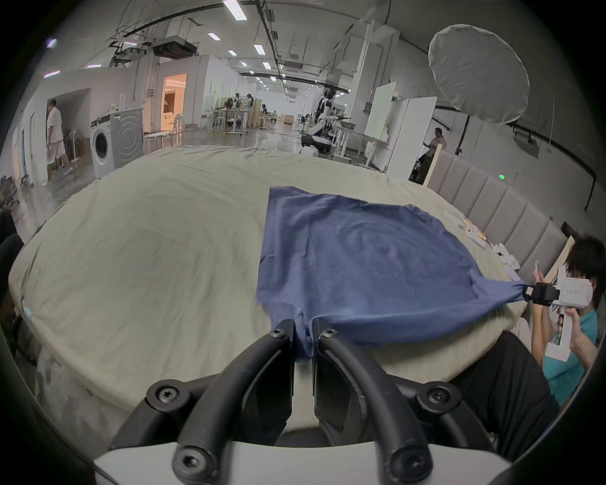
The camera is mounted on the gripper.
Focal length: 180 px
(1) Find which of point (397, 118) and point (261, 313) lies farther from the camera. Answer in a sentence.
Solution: Between point (397, 118) and point (261, 313), the one lying at greater depth is point (397, 118).
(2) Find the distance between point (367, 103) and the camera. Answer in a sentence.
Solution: The distance between the camera and point (367, 103) comes out to 439.1 cm.
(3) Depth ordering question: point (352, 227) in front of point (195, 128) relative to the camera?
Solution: yes
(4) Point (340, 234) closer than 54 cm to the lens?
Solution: yes
